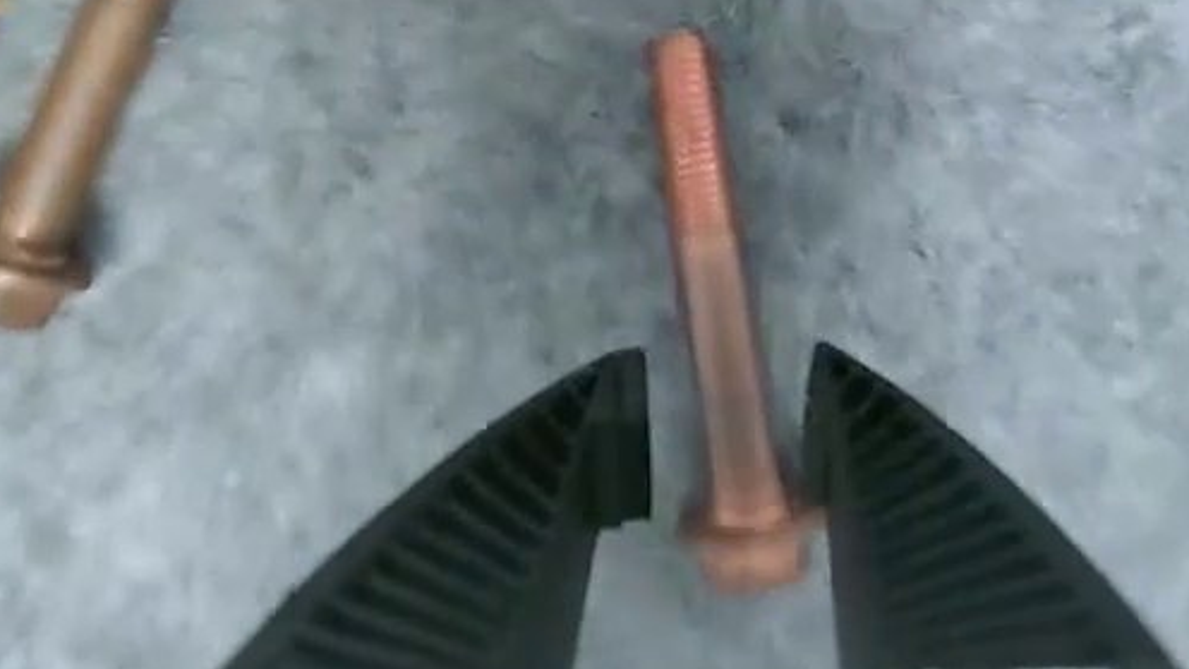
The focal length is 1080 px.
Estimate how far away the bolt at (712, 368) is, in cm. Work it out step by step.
True size ~ 6.7 cm
Edge pixels: (652, 100), (763, 589)
Size in the image = sqrt((763 - 652)**2 + (589 - 100)**2) = 501 px
Depth = focal length * true size / size in the image = 1080 * 6.7 / 501 = 14.4 cm
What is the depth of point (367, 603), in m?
0.091
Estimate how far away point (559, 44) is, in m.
0.153
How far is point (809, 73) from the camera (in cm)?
15.2
